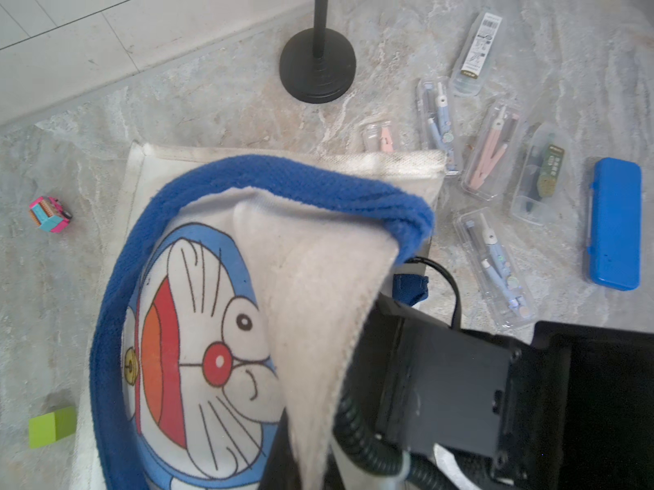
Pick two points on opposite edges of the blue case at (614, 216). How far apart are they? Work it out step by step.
Physical size ≈ 15.7 cm
Edges: (613, 288), (616, 159)
Apparent size = √((616 - 613)² + (288 - 159)²) = 129 px
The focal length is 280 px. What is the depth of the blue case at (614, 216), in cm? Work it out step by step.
Distance = focal length × physical size / apparent size = 280 × 15.7 / 129 = 34.1 cm
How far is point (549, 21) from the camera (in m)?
0.412
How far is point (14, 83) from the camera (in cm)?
38.5
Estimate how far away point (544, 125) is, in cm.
37.7
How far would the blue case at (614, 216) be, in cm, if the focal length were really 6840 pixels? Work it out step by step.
Distance = focal length × physical size / apparent size = 6840 × 15.7 / 129 = 832.5 cm
